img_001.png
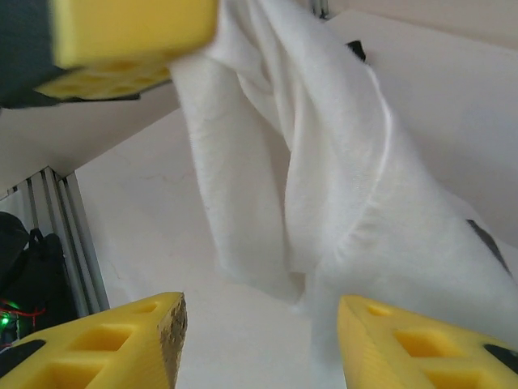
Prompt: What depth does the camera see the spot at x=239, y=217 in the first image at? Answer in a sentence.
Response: I'd say 12.1 centimetres.

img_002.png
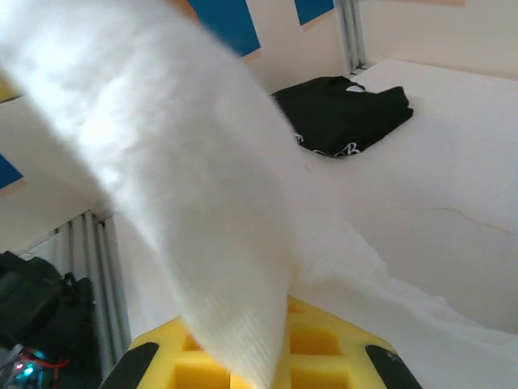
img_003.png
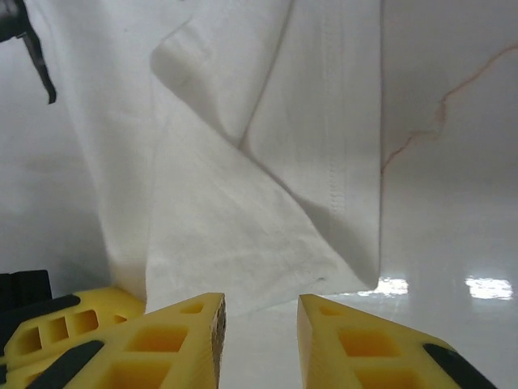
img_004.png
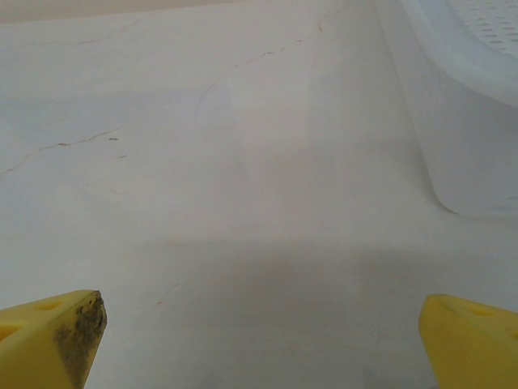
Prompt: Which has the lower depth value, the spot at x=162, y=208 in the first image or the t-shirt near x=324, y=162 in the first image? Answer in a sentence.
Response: That would be the t-shirt near x=324, y=162 in the first image.

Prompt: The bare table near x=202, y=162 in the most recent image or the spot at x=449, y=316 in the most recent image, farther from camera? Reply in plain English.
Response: Probably the bare table near x=202, y=162 in the most recent image.

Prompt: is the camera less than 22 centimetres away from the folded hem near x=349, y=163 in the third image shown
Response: Yes

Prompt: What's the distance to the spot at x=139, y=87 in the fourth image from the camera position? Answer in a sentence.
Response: The depth is 28.1 centimetres.

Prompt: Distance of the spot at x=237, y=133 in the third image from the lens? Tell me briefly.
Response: 14.1 centimetres, roughly.

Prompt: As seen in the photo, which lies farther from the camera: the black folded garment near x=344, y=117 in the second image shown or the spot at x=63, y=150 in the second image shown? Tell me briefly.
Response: Farther: the spot at x=63, y=150 in the second image shown

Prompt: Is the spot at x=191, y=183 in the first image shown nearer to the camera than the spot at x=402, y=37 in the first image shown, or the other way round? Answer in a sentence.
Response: The spot at x=191, y=183 in the first image shown is in front.

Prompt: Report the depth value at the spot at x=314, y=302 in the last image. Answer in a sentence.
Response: The camera is 15.1 centimetres from the spot at x=314, y=302 in the last image.

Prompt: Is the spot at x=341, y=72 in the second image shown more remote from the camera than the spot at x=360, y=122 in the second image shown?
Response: Yes

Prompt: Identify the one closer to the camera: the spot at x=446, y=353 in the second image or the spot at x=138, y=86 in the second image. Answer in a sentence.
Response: It looks like the spot at x=138, y=86 in the second image is nearer.

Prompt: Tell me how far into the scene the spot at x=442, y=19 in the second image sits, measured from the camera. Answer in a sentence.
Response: I'd estimate 57.6 centimetres.

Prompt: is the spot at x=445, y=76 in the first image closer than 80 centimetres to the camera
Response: Yes

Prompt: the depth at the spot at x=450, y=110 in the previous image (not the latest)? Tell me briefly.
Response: 10.9 centimetres from the camera.

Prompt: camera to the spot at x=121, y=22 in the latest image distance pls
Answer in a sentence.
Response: Its depth is about 36.7 centimetres.

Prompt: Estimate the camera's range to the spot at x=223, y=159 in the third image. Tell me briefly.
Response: 14.7 centimetres.

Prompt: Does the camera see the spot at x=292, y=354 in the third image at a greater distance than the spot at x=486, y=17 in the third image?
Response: Yes

